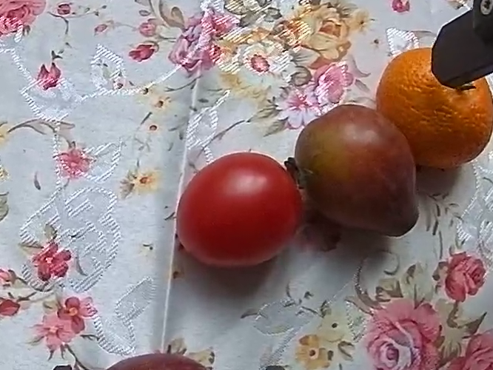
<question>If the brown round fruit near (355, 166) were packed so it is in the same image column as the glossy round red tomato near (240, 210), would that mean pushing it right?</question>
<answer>no</answer>
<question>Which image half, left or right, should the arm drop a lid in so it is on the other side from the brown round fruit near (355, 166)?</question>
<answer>left</answer>
